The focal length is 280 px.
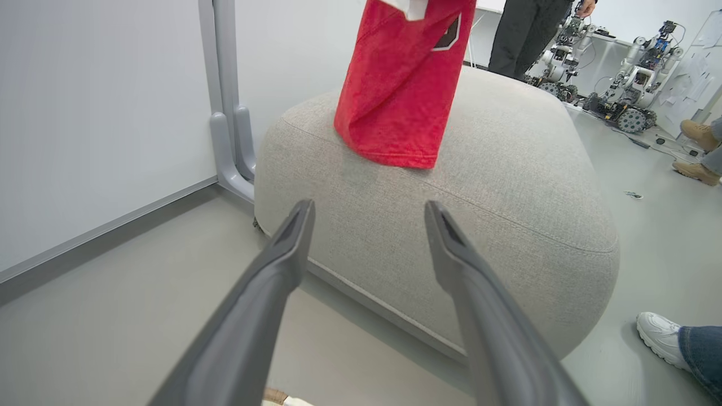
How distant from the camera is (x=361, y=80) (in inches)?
13.22

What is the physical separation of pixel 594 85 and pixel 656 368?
3.24 m

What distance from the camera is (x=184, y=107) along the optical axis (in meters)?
0.55

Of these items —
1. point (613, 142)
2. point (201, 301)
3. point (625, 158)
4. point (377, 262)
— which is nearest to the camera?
point (377, 262)

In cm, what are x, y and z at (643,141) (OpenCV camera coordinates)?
(249.4, -46.4, 230.8)

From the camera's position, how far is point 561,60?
8.442ft

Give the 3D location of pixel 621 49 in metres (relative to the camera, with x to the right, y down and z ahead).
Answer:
(2.546, -1.409, 2.542)

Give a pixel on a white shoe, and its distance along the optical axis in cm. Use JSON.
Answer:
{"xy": [660, 335], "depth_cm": 56.3}

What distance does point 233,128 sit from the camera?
671 mm

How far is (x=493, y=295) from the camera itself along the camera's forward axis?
0.07 meters

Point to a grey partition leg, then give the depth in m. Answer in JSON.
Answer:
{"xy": [225, 129], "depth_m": 0.635}

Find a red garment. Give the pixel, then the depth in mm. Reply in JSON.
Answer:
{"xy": [400, 84], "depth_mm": 335}

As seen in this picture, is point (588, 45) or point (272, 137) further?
point (588, 45)

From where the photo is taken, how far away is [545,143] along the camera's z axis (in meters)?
0.47

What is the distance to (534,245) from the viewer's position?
314 millimetres

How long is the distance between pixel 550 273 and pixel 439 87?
254 millimetres

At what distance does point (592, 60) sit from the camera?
271.3 cm

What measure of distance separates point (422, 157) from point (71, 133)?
0.53 meters

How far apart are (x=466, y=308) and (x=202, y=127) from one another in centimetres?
67.2

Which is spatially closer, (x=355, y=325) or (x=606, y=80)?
(x=355, y=325)

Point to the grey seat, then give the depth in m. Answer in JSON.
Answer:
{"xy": [507, 186], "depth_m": 0.347}
